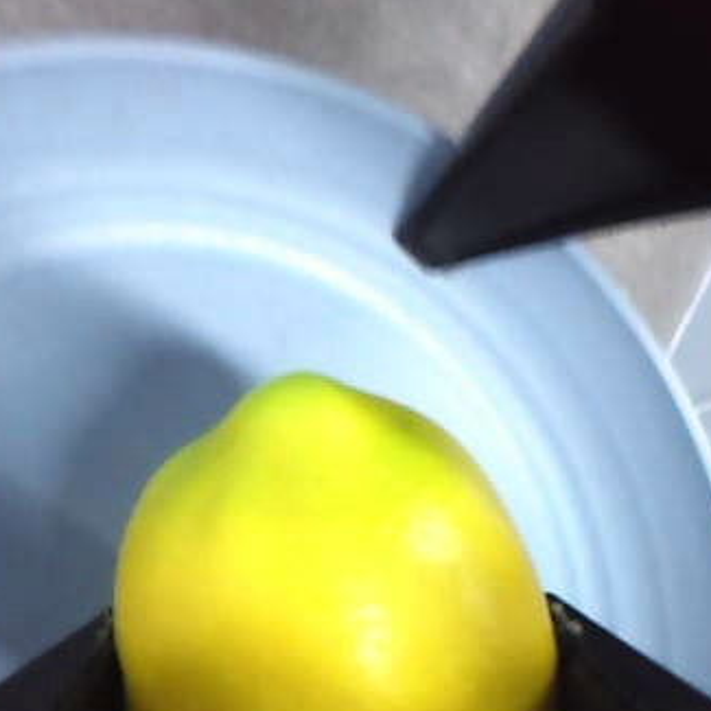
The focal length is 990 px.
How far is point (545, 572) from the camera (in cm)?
21.6
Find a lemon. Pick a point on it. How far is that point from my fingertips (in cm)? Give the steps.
Where the fingertips would meet: pixel (337, 630), depth: about 13.3 cm
Lemon: pixel (337, 635), depth: about 10.1 cm
Ahead = object depth - fingertip depth = 10.1 - 13.3 = -3.2 cm
Right of the fingertips: about 0.0 cm
Down from the fingertips: about -0.6 cm
Distance = sqrt(ahead^2 + right^2 + down^2) = sqrt((-3.2)^2 + 0.0^2 + (-0.6)^2) = 3.3 cm
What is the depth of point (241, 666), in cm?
10.3
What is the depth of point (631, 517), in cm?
21.1
